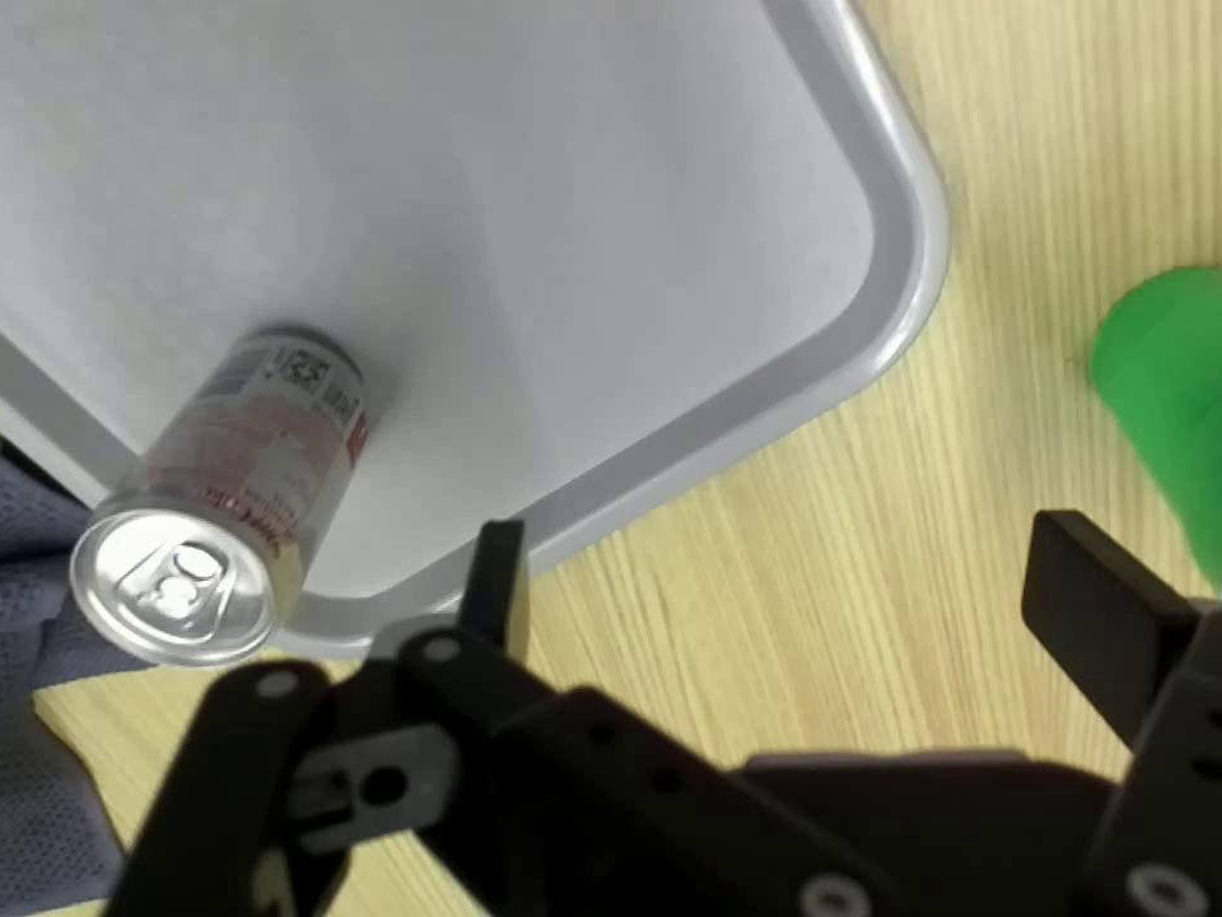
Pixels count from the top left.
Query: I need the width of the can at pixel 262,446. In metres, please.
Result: 0.054
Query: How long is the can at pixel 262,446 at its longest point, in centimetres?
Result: 11.4
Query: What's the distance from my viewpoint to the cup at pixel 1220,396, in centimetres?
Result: 24.9
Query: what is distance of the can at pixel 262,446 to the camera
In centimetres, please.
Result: 26.1
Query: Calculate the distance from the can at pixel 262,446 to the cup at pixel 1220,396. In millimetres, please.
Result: 261
